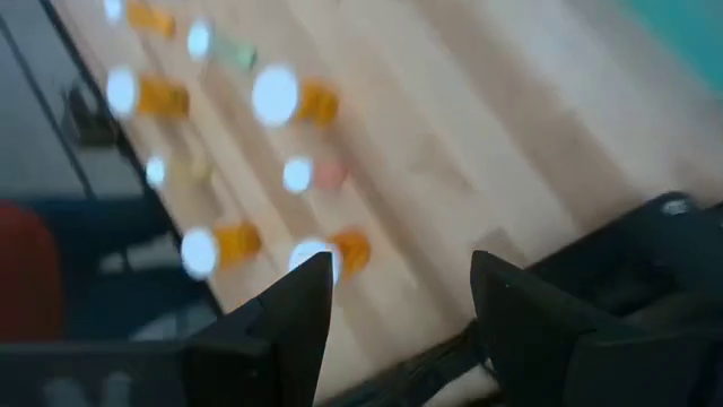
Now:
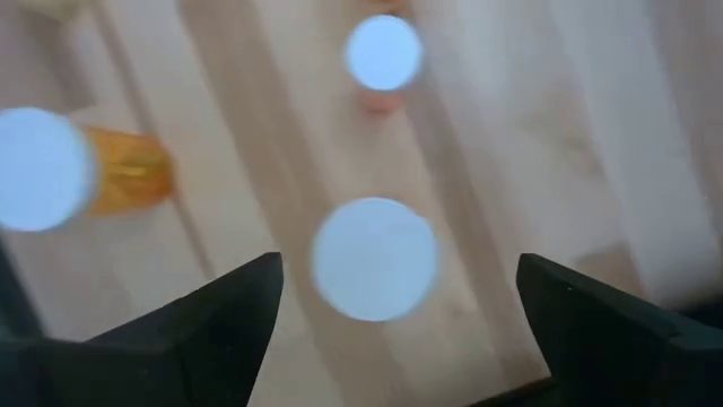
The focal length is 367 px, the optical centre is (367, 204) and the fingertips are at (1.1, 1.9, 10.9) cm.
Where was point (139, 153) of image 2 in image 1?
[239, 232]
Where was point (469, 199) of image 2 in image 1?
[395, 219]
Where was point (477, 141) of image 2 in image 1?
[390, 186]
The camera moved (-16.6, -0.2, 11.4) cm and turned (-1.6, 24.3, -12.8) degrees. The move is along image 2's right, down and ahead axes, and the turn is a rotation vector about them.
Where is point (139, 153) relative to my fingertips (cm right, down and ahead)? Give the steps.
In image 1: (239, 232)
Lens distortion: small
With the camera's turn undone = (239, 232) rotated by (1.6, -24.3, 12.8) degrees = (17, 170)
Shift in x = 17 - 139 = -122 px
Pixels from centre = 17 - 367 = -350 px
Depth = (focal length * move right - pixels from centre * move ahead) / shift = (367 * (-16.6) - (-350) * 11.4) / (-122) = (-6092.2 - (-3990)) / (-122) = -2102.2 / (-122) = 17.2 cm
Right of the camera = (x - centre x) * depth / focal length = (139 - 367) * 17.2 / 367 = -10.7 cm
Down from the camera = (y - centre y) * depth / focal length = (153 - 204) * 17.2 / 367 = -2.4 cm
From the fingertips = (right, down, depth) - fingertips = (-10.7, -2.4, 17.2) - (1.1, 1.9, 10.9) = (-11.8, -4.3, 6.3) cm
Is that point where the fingertips would close? no
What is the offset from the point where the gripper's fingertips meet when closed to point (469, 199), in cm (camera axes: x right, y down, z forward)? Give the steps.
In image 1: (395, 219)
Lens distortion: small
With the camera's turn undone = (395, 219) rotated by (1.6, -24.3, 12.8) degrees = (232, 197)
Shift in x = 232 - 469 = -237 px
Pixels from centre = 232 - 367 = -135 px
Depth = (focal length * move right - pixels from centre * move ahead) / shift = (367 * (-16.6) - (-135) * 11.4) / (-237) = (-6092.2 - (-1539)) / (-237) = -4553.2 / (-237) = 19.2 cm
Right of the camera = (x - centre x) * depth / focal length = (469 - 367) * 19.2 / 367 = 5.3 cm
Down from the camera = (y - centre y) * depth / focal length = (199 - 204) * 19.2 / 367 = -0.3 cm
From the fingertips = (right, down, depth) - fingertips = (5.3, -0.3, 19.2) - (1.1, 1.9, 10.9) = (4.2, -2.2, 8.3) cm
Is that point where the fingertips would close? no
